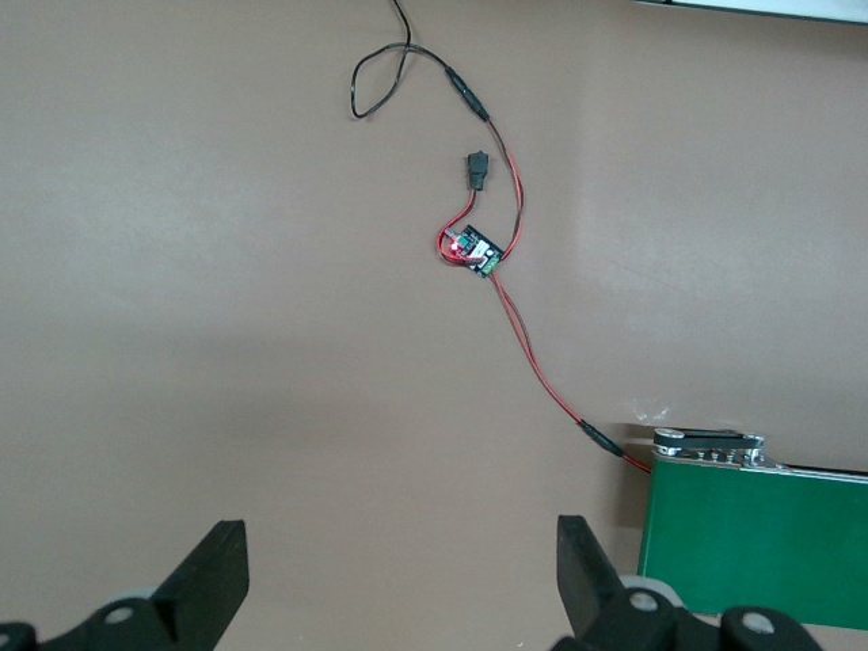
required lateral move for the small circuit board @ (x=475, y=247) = right
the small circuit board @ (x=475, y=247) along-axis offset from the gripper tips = 0.40 meters
